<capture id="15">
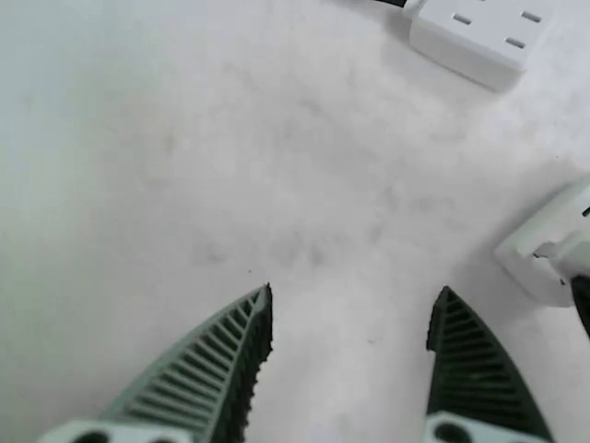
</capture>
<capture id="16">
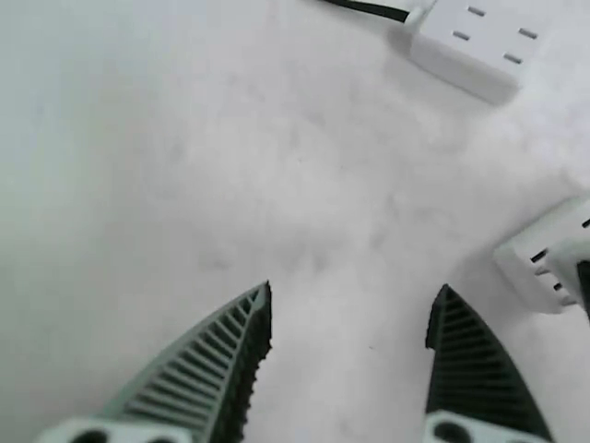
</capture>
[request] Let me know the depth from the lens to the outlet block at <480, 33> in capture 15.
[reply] 14.8 centimeters.
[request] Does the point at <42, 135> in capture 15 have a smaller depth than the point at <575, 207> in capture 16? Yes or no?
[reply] No.
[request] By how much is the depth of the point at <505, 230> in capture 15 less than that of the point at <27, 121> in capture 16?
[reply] 2.9 centimeters.
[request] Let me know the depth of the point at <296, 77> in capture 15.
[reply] 16.4 centimeters.
